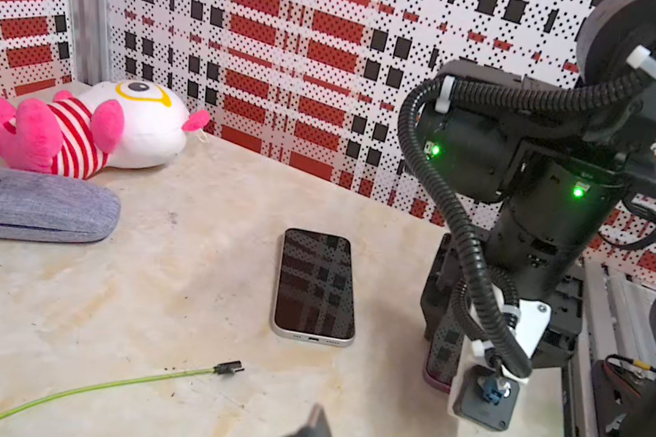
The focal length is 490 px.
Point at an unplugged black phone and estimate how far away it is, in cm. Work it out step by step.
Position in the image: (314, 297)
Opposite edges: (276, 281), (352, 291)
Size in pixels = sqrt((352 - 276)**2 + (291 - 281)**2) = 77 px
Physical size ~ 7.1 cm
Distance from the camera = focal length * physical size / size in pixels = 490 * 7.1 / 77 = 45.2 cm
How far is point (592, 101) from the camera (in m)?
0.244
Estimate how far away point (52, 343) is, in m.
0.347
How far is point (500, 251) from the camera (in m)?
0.331
